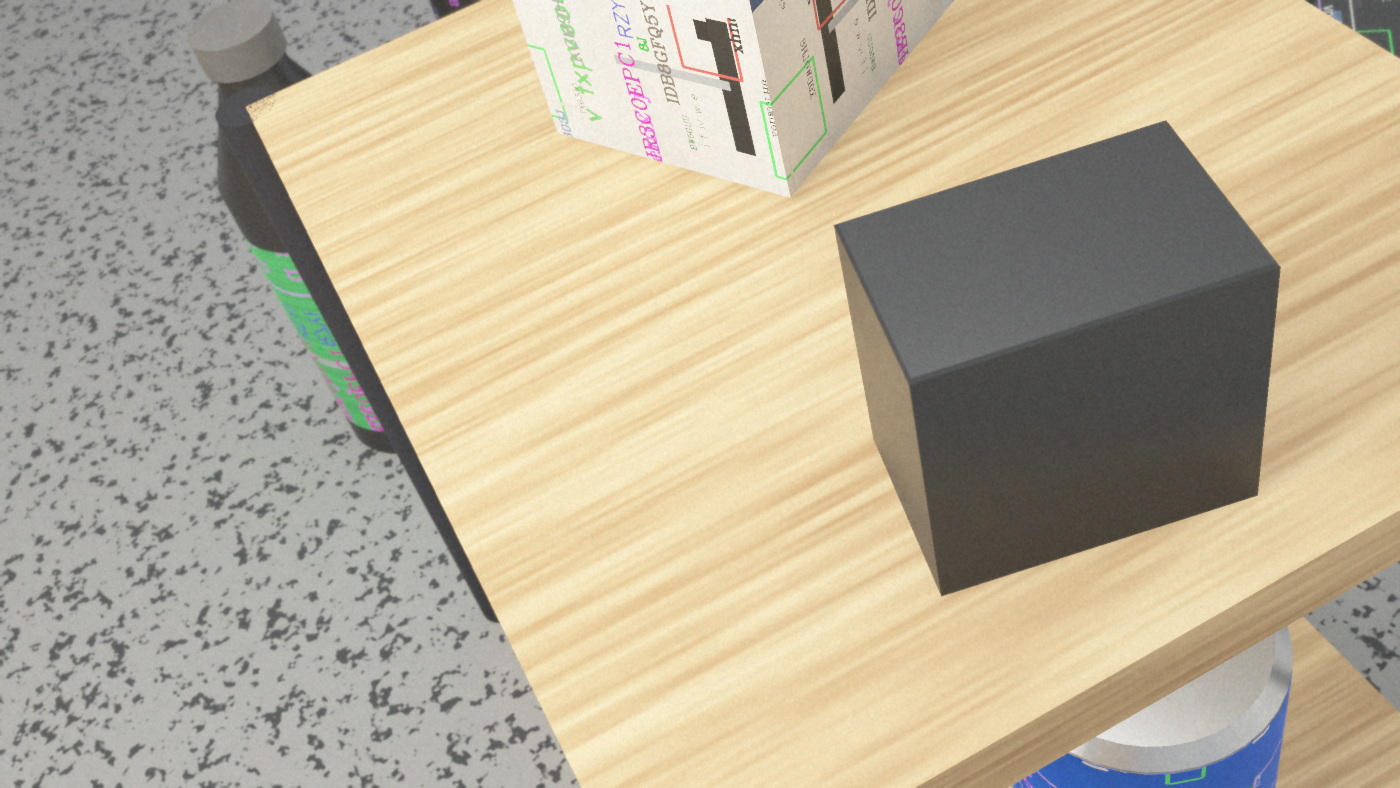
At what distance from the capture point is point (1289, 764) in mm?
453

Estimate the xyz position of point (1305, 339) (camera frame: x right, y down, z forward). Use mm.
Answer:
(111, -10, 280)

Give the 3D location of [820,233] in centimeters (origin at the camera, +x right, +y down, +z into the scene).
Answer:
(2.6, -3.4, 32.6)

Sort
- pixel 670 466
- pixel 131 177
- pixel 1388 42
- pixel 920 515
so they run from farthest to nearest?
pixel 131 177 → pixel 1388 42 → pixel 670 466 → pixel 920 515

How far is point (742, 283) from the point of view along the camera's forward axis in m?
0.320

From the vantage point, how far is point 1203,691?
341 millimetres

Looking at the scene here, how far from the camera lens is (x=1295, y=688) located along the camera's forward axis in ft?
1.538

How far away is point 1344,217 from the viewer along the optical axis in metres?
0.298

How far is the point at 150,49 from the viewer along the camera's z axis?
90.1cm

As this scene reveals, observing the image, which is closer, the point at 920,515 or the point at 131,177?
the point at 920,515

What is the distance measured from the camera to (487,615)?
1.857ft

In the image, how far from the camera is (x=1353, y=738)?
1.491ft

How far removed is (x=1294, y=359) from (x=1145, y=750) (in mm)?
103

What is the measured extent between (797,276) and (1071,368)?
0.333 feet

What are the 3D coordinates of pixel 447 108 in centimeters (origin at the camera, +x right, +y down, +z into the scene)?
(-6.4, -7.2, 38.5)

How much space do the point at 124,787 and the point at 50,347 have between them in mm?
264

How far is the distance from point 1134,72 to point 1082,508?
13.2 centimetres

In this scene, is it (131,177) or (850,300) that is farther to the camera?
(131,177)

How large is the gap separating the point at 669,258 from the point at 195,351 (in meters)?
0.440

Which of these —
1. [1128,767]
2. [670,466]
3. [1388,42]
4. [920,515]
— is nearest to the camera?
[920,515]

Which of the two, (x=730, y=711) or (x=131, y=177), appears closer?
(x=730, y=711)

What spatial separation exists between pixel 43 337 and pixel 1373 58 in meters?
0.618

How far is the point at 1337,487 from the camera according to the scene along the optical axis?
0.257 meters
